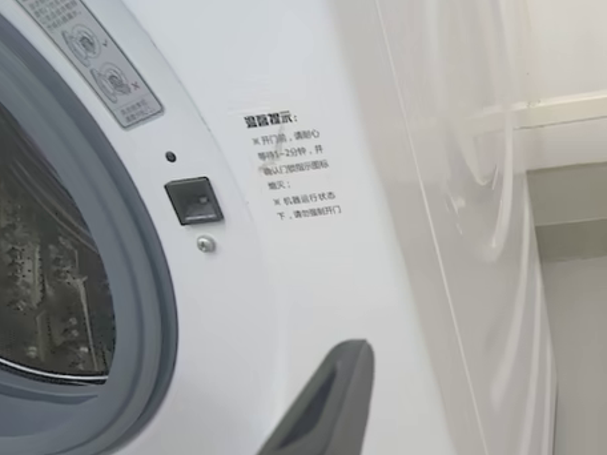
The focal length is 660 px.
If I'm looking through this camera, how far away is point (325,421)?
=> The estimated depth of point (325,421) from the camera is 8.7 cm.
Distance from point (49,398) to point (467,387)?
=> Point (467,387) and point (49,398) are 32.4 cm apart.
Judging from the image, how far is point (475,202) from point (0,77)?
=> Straight-line distance, point (475,202) to point (0,77): 25.9 cm.
From the viewpoint of this shot, is point (467,387) under 20 cm away?
=> No
Compared with point (475,202), is point (0,77) closer to the camera?
=> Yes
How much distance separates the camera from point (128,276)?
=> Relative to the camera, point (128,276) sits at a depth of 36.5 cm.
What's the z-distance of point (49,398) from the camera?
=> Point (49,398) appears at a camera distance of 52.6 cm.
Report the depth value at point (384,25).
=> The picture puts point (384,25) at a depth of 29.2 cm.
